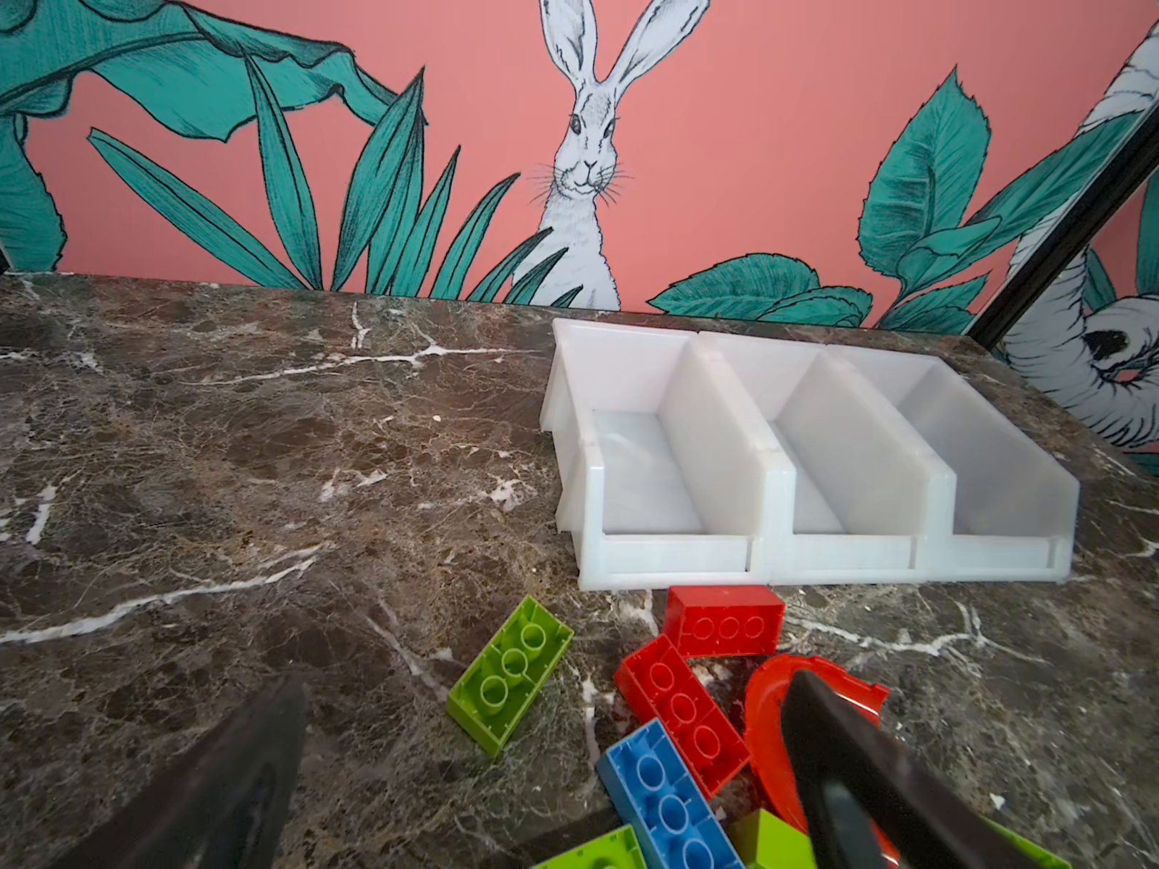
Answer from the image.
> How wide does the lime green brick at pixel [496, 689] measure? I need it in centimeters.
3.2 cm.
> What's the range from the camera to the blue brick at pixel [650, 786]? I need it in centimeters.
22.0 cm.
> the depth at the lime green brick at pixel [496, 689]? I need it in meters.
0.238 m.
